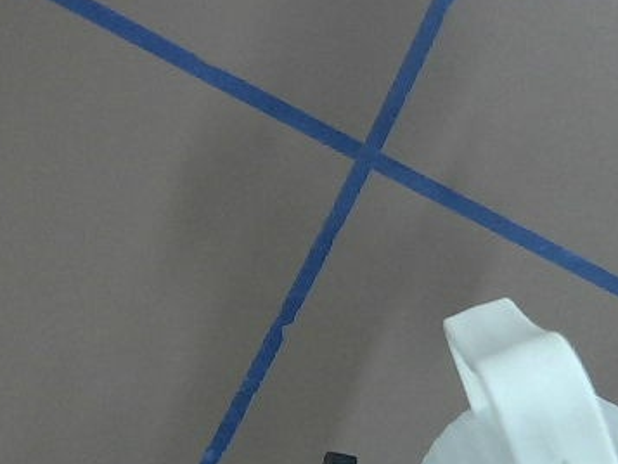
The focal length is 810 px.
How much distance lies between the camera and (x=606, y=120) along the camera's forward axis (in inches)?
17.28

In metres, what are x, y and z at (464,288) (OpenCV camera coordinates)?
(0.088, 0.032, 0.448)

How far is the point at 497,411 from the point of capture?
0.17 meters

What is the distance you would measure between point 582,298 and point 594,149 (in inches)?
3.34

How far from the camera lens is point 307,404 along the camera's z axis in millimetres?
454

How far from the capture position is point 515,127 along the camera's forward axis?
1.441ft

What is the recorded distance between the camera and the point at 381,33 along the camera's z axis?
0.43 m

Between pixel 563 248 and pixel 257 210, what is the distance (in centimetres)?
17.3

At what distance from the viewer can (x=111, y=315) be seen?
448 millimetres

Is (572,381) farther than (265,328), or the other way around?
(265,328)

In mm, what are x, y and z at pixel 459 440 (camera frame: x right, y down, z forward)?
(39, 54, 203)

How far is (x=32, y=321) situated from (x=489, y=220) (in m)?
0.25

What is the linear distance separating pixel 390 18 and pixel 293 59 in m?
0.06

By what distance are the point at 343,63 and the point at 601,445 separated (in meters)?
0.30

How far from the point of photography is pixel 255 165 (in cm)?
44.0

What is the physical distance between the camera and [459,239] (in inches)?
17.52

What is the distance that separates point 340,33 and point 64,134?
154mm

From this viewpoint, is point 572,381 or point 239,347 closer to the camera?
point 572,381

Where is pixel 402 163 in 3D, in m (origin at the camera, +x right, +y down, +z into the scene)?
(0.051, -0.038, 0.441)

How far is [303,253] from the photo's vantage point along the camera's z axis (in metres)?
0.45
